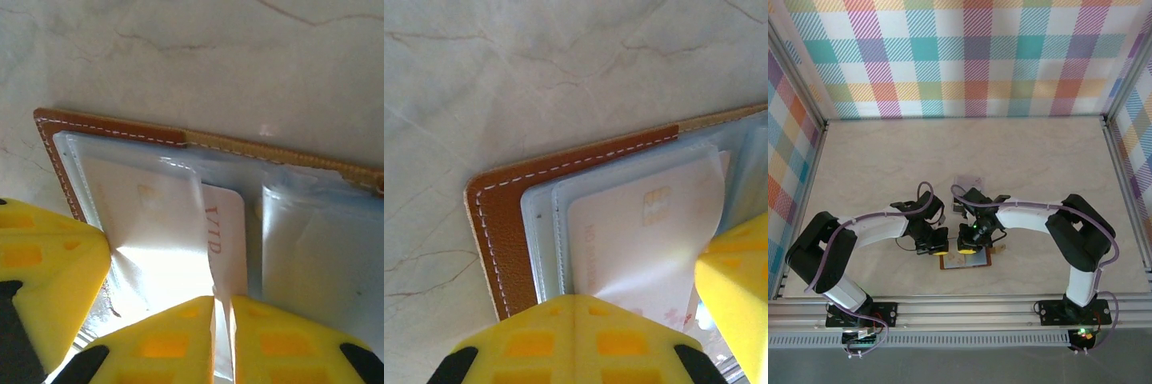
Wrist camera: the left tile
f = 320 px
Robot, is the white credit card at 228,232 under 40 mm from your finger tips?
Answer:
Yes
